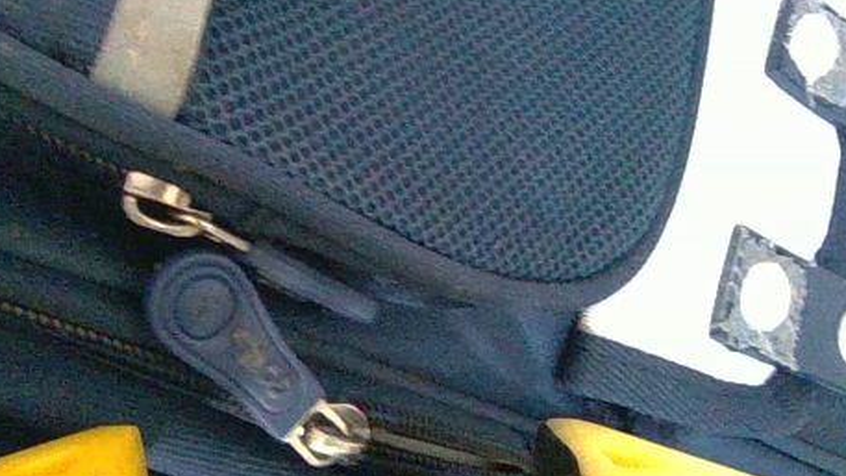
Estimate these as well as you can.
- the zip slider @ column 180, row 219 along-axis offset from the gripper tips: 8 millimeters
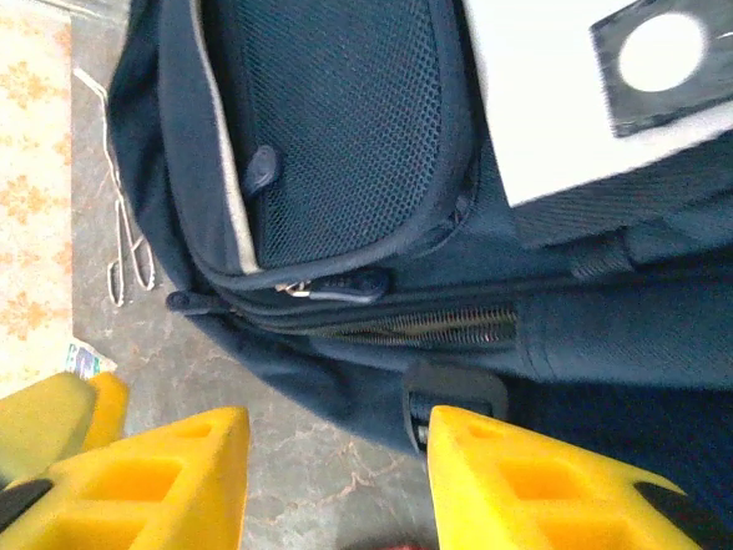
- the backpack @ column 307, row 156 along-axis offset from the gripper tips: 98 millimeters
